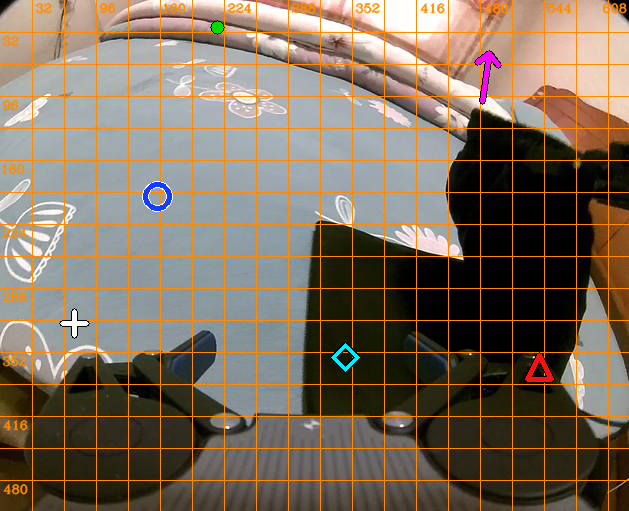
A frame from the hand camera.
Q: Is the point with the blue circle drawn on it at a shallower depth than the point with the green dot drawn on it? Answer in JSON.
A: {"value": true}
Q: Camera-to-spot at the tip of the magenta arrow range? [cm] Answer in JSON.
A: {"value_cm": 165.1}
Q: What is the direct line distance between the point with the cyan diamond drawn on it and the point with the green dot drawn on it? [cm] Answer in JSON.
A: {"value_cm": 110.8}
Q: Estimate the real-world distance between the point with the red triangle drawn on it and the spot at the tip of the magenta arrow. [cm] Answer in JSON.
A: {"value_cm": 284.0}
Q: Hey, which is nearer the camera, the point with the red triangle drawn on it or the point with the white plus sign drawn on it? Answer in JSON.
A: {"value": "point with the red triangle drawn on it"}
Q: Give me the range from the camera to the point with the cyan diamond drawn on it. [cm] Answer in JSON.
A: {"value_cm": 23.6}
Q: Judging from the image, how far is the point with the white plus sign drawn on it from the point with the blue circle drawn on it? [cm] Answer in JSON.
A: {"value_cm": 16.4}
